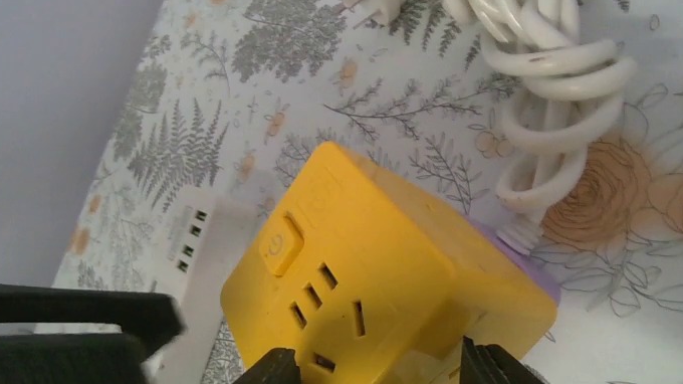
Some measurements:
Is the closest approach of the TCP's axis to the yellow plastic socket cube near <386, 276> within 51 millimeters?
yes
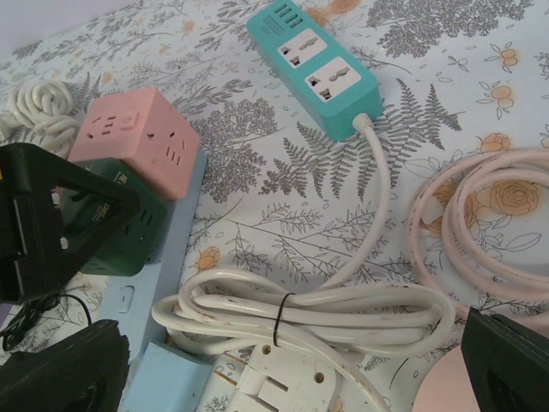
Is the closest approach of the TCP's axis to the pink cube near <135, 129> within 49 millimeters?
no
